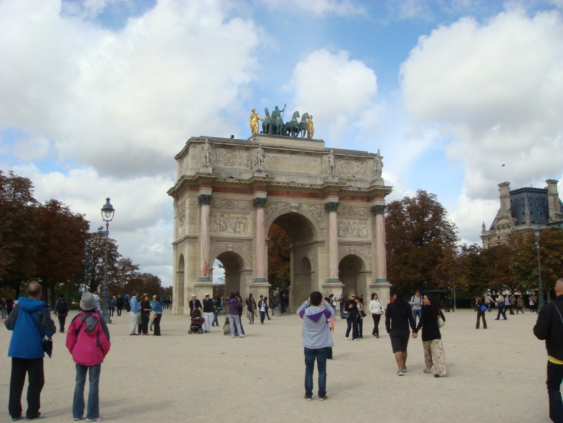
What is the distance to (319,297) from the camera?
9508 millimetres

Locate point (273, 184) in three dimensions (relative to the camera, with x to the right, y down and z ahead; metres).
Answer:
(-0.58, -1.95, 43.25)

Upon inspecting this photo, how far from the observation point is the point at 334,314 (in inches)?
591

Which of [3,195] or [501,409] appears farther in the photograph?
[3,195]

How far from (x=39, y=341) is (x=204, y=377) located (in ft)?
14.2

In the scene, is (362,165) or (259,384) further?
(362,165)

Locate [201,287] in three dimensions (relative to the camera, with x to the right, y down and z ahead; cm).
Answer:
(-538, 508, 3969)

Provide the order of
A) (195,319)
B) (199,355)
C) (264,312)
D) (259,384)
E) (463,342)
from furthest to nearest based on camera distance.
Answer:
1. (264,312)
2. (195,319)
3. (463,342)
4. (199,355)
5. (259,384)

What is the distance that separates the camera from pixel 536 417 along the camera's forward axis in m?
7.88

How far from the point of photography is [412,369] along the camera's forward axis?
1242cm

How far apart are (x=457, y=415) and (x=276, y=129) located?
39.5m

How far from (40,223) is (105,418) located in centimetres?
4710

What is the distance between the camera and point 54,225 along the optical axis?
54.4m

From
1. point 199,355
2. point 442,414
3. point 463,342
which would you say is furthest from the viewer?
point 463,342

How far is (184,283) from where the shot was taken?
42750mm

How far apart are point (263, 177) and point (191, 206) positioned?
5531 mm

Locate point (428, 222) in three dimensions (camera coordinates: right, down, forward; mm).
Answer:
(14472, 1055, 58062)

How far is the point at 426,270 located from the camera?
186 ft

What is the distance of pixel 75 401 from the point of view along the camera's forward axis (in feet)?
25.8

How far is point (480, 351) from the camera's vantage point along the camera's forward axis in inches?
613

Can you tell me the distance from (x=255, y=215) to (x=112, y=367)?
30203mm

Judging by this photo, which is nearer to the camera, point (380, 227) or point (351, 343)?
point (351, 343)

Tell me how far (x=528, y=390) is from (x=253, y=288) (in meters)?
32.4
